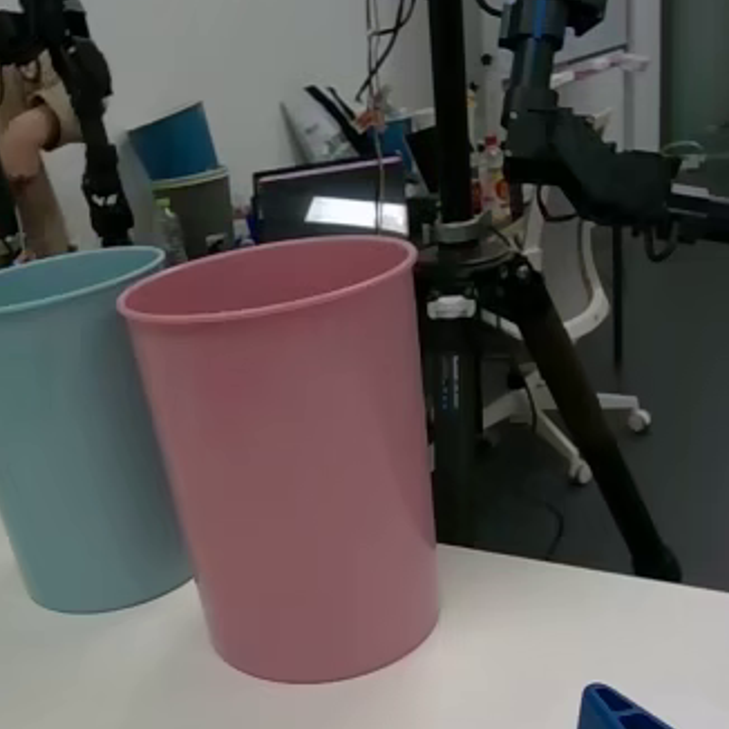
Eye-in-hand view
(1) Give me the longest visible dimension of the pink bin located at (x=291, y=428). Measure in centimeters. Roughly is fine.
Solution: It's 27 centimetres long.
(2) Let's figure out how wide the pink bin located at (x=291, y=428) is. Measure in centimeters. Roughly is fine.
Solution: 14 centimetres or so.
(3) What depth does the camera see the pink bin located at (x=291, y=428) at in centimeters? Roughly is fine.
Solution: Maybe 43 centimetres.
